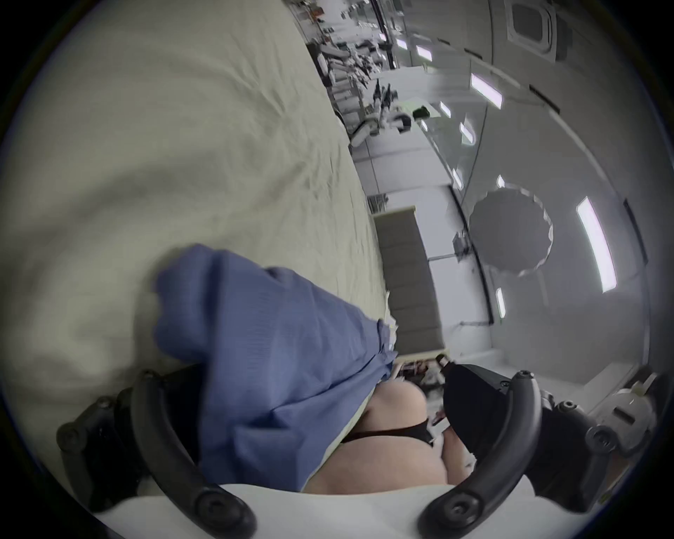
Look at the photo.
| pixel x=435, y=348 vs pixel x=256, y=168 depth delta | 984 millimeters |
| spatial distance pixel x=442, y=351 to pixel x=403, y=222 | 1008 millimeters |
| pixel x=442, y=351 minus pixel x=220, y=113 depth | 1023 millimeters |
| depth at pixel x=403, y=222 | 1511 millimeters |
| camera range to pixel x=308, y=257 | 238 millimeters |
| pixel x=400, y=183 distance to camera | 2989 millimeters |
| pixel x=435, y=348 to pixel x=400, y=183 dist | 2725 millimeters |
